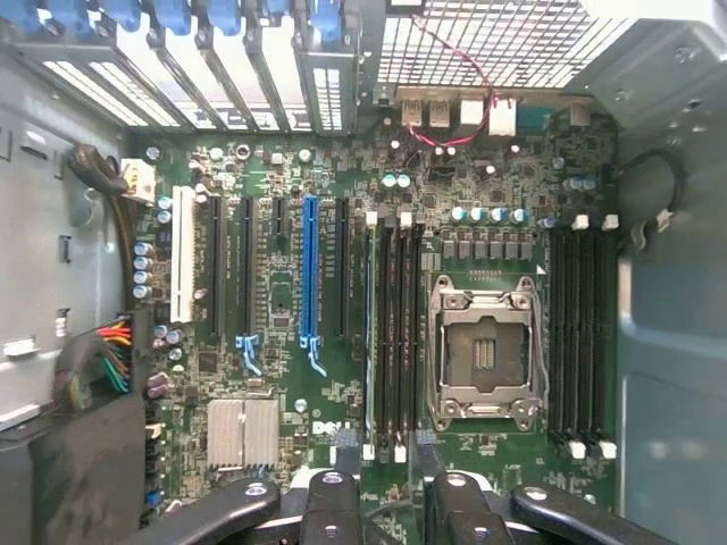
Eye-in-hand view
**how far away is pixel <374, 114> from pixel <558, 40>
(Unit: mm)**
roughly 120 millimeters

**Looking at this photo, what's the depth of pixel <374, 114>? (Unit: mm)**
roughly 296 millimeters

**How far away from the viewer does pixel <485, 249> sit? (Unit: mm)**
roughly 300 millimeters

